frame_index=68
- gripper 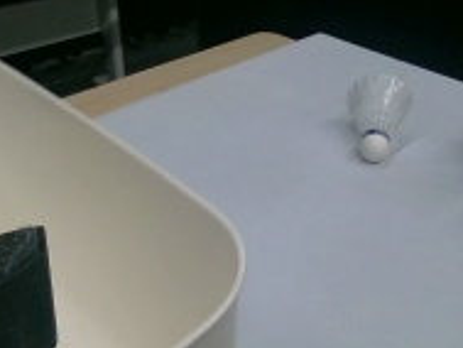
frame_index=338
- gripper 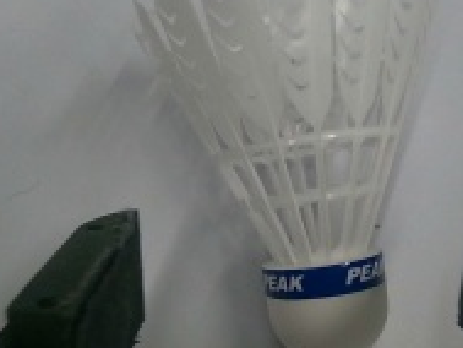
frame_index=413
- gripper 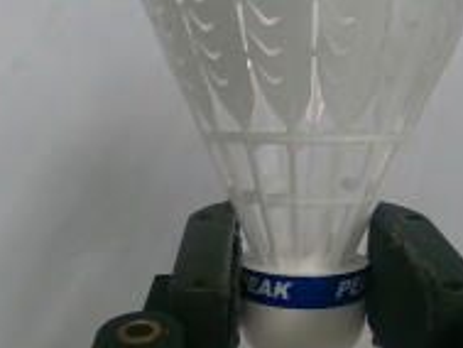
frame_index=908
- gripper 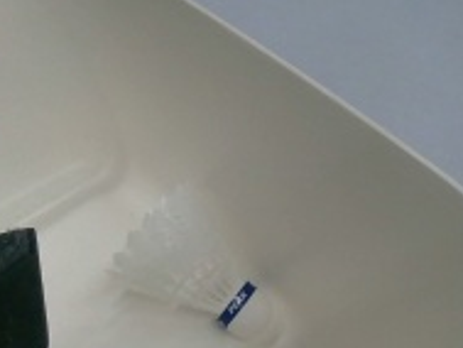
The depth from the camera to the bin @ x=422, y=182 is 0.158 meters.
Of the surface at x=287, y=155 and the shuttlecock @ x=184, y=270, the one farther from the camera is the shuttlecock @ x=184, y=270.
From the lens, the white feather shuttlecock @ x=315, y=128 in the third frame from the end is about 0.100 meters away.
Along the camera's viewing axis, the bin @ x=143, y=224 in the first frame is 0.221 meters out.
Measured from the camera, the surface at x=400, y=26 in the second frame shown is 0.100 meters away.
